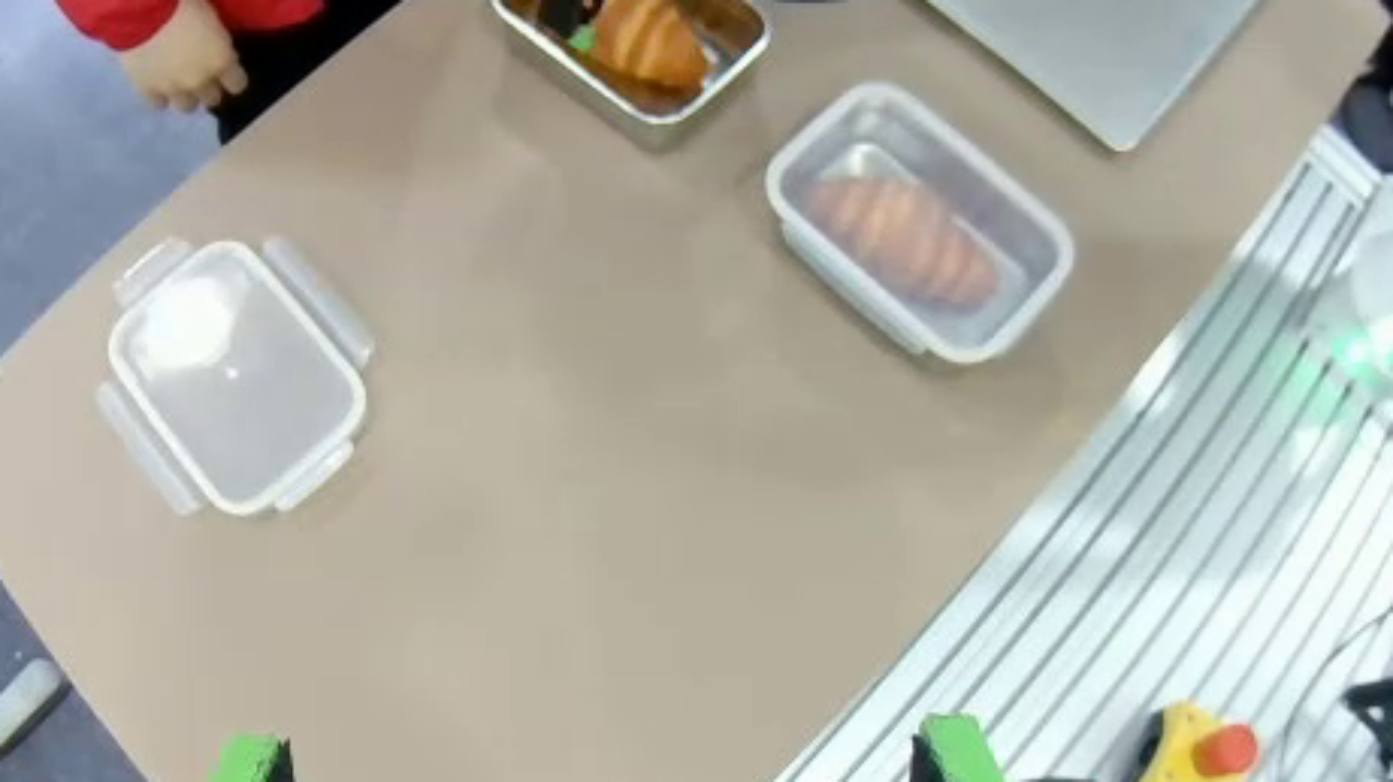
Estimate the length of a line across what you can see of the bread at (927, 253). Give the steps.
Real size ≈ 13.1 cm
Opposite edges: (842, 178), (982, 302)
Apparent size = √((982 − 842)² + (302 − 178)²) = 187 px
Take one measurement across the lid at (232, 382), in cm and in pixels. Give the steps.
Real size ≈ 13.7 cm
Opposite edges: (160, 442), (312, 318)
Apparent size = √((312 − 160)² + (442 − 318)²) = 196 px
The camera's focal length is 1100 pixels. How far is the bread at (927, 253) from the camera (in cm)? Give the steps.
Depth = focal length × real size ÷ apparent size = 1100 × 13.1 ÷ 187 = 77.1 cm
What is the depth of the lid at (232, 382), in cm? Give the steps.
Depth = focal length × real size ÷ apparent size = 1100 × 13.7 ÷ 196 = 76.9 cm
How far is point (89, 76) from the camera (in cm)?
184.7
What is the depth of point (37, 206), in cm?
177.5
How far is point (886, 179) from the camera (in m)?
0.736
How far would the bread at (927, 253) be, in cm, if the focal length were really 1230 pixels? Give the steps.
Depth = focal length × real size ÷ apparent size = 1230 × 13.1 ÷ 187 = 86.2 cm
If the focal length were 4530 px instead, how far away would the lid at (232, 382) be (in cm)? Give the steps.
Depth = focal length × real size ÷ apparent size = 4530 × 13.7 ÷ 196 = 316.6 cm
